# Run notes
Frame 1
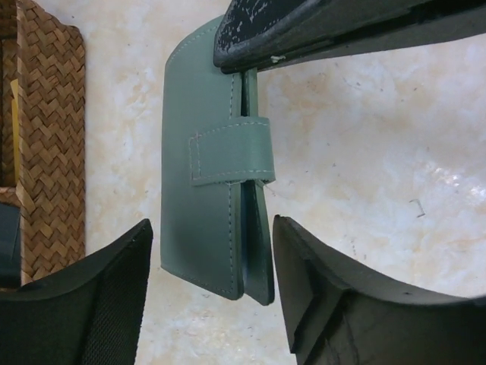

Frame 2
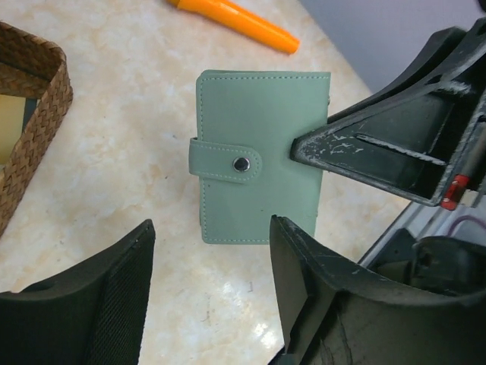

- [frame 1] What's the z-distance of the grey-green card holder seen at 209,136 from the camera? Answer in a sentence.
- It's roughly 4.8in from the lens.
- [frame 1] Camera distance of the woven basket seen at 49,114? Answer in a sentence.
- I'd say 9.9in.
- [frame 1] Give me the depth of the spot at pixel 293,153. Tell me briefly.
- Approximately 11.1in.
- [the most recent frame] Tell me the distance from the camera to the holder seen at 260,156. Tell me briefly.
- Estimated at 7.7in.
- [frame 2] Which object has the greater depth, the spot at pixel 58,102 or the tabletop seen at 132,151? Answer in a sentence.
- The tabletop seen at 132,151 is the more distant one.
